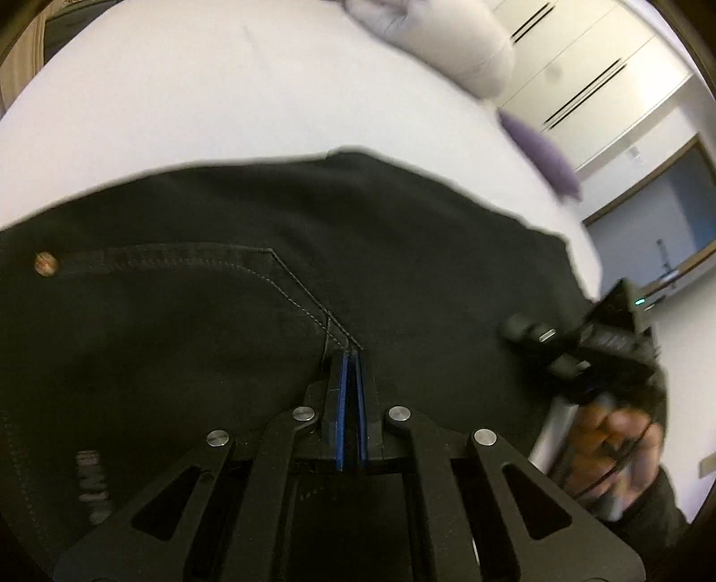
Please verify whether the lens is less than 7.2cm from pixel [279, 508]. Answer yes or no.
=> yes
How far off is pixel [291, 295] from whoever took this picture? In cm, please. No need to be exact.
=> 12cm
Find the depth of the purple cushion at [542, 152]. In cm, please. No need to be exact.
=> 77cm
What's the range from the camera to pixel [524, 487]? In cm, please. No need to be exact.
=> 5cm
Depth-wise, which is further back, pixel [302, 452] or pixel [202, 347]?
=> pixel [202, 347]
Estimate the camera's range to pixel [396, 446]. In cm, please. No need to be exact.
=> 7cm
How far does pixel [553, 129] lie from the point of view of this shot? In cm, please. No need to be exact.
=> 171cm
